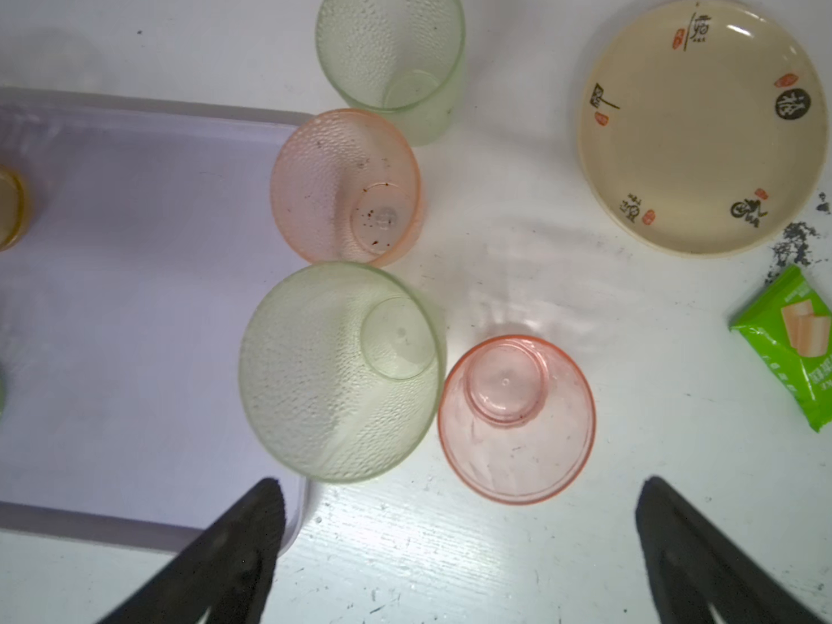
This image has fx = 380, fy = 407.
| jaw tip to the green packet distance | 0.247 meters. |
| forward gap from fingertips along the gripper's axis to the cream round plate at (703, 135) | 0.199 meters. |
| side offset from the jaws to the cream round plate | 0.160 meters right. |
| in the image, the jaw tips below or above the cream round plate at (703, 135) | Below. |
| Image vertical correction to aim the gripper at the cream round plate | Up. |
